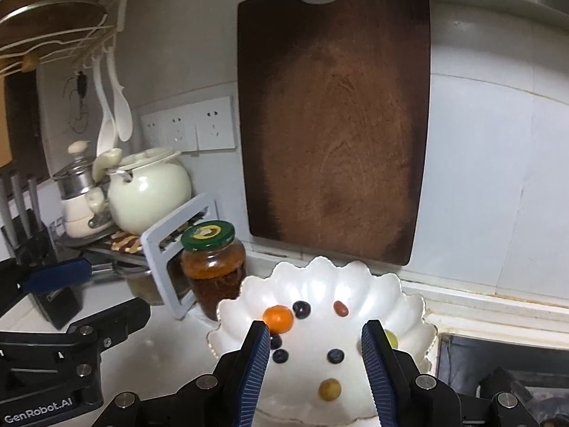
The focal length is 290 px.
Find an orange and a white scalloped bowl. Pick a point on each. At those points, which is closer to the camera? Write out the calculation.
Orange: pixel (279, 317), depth ~ 39.2 cm
White scalloped bowl: pixel (289, 397), depth ~ 31.3 cm
Compare the depths: 31.3 < 39.2
Answer: white scalloped bowl
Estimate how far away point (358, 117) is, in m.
0.326
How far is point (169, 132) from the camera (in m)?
0.472
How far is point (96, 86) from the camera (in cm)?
34.8
